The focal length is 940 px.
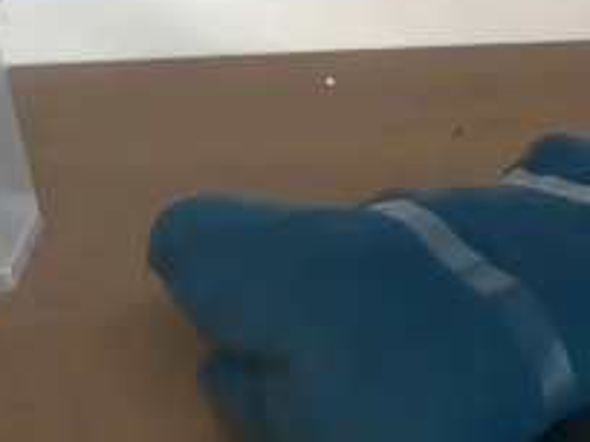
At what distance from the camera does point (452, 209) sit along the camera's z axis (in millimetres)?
300

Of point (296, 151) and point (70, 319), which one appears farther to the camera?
point (296, 151)

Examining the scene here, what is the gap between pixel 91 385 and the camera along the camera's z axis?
1.241 feet

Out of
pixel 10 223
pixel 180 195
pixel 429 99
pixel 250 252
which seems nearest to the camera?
pixel 250 252

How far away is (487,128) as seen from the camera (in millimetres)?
503

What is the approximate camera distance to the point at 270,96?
580 millimetres

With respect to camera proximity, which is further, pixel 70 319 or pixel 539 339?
pixel 70 319

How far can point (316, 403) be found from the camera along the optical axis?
253 millimetres

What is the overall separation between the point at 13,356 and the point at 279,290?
0.17m

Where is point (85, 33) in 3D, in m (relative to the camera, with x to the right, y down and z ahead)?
(-0.138, -0.128, 0.669)

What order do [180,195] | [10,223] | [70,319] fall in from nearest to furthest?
[70,319]
[10,223]
[180,195]

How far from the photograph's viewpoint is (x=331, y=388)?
0.826 feet

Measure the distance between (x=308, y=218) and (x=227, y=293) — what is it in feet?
0.11

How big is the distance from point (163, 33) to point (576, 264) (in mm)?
441

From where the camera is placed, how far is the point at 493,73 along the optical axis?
56.3cm

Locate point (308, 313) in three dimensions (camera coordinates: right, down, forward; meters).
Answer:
(0.005, 0.025, 0.264)

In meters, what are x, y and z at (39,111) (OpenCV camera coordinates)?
(-0.152, -0.068, 0.607)

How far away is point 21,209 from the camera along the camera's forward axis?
0.46 metres

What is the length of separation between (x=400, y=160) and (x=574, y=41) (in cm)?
17.6

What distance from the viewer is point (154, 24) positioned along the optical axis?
65.2cm

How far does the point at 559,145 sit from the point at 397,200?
8.1 cm
